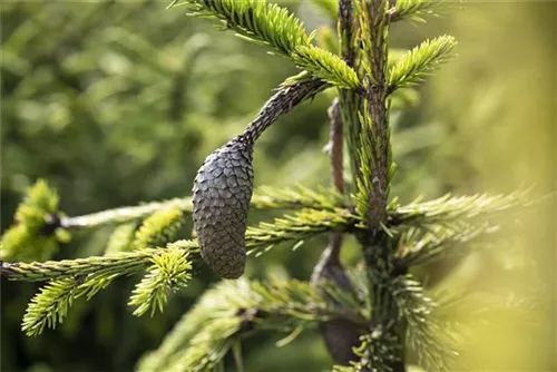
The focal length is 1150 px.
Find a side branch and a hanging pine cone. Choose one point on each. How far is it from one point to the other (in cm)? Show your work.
Side branch: pixel (281, 106), depth ≈ 66.3 cm
Hanging pine cone: pixel (235, 185), depth ≈ 63.3 cm
Gap in the image plane ≈ 5.2 cm
Depth gap = 66.3 − 63.3 = 3.0 cm
Total distance = √(gap in the image plane² + depth gap²) = √(5.2² + 3.0²) = 6.0 cm
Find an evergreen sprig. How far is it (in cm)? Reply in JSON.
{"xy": [185, 205], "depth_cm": 80.2}
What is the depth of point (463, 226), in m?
0.746
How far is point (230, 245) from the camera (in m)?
0.628
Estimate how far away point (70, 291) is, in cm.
65.1
